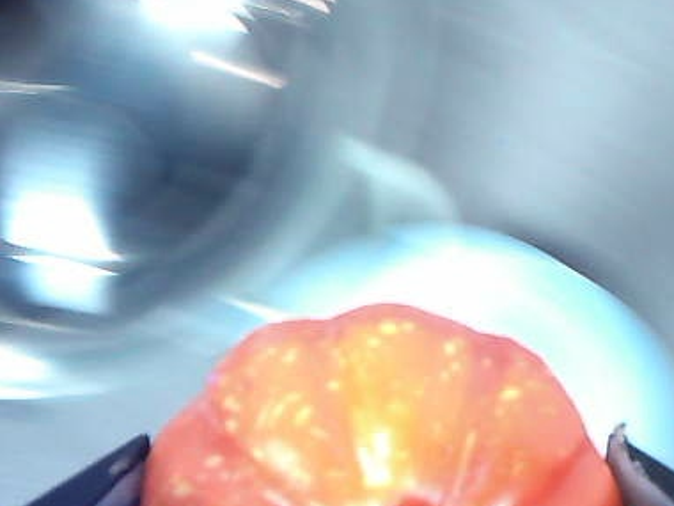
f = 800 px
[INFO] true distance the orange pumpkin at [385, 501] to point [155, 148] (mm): 314
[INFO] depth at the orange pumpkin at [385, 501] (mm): 94
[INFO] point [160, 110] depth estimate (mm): 381
